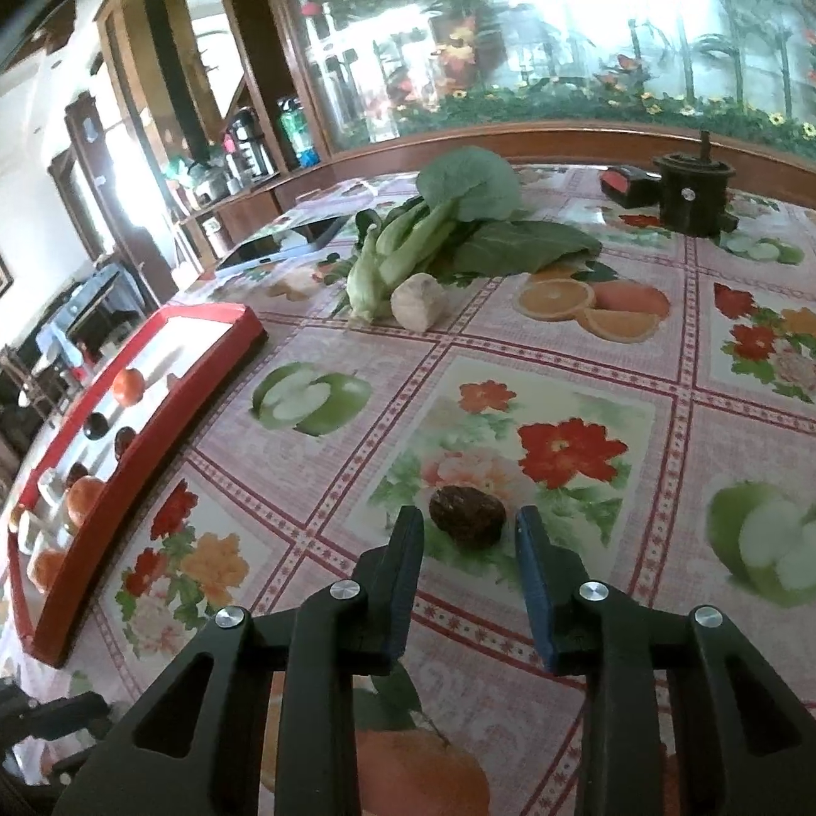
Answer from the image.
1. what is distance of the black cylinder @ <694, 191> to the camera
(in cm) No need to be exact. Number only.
22
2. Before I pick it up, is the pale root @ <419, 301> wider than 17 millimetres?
yes
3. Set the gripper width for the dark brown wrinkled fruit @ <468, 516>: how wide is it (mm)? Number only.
26
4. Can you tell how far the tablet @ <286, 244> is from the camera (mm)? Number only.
368
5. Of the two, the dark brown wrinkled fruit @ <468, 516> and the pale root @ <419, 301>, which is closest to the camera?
dark brown wrinkled fruit
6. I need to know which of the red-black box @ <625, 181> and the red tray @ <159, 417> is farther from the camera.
red-black box
